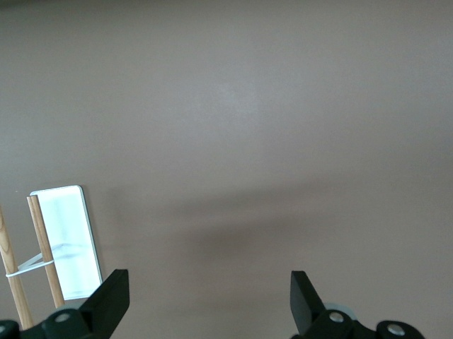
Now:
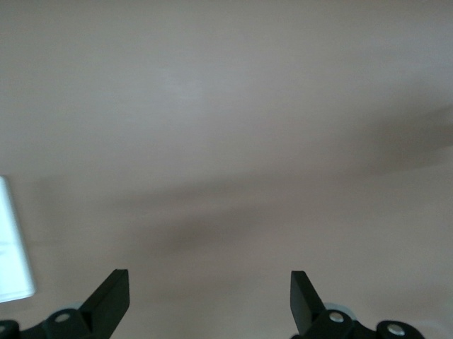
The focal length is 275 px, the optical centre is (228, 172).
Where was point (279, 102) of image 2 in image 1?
[337, 113]
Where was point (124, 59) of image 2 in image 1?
[186, 77]
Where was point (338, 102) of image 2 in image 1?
[403, 111]
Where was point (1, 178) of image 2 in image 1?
[79, 187]
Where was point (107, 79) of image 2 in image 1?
[171, 96]
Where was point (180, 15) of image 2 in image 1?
[239, 33]
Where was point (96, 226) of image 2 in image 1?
[157, 233]
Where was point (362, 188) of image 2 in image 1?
[432, 204]
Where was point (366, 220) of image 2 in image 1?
[437, 239]
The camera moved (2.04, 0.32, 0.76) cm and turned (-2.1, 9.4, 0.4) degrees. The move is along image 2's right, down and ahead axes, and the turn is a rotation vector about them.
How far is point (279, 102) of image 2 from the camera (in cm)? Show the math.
Match in image 1: (337, 113)
Lens distortion: small
Corrected for the turn = (337, 113) rotated by (2.1, -9.4, -0.4) degrees = (288, 105)
Parallax in x = 288 − 279 = 9 px, too small to triangulate
Estimated depth ≈ 53.3 cm
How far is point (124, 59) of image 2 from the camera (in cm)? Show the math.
Match in image 1: (186, 77)
Lens distortion: small
Corrected for the turn = (186, 77) rotated by (2.1, -9.4, -0.4) degrees = (137, 62)
Parallax in x = 137 − 124 = 13 px
Pixels from centre = 137 − 228 = -91 px
Depth = (focal length × move right − pixels from centre × move ahead) / parallax = (275 × 2.04 − (-91) × 0.76) / 13 = (561 − (-69.16)) / 13 = 630.16 / 13 = 48.5 cm
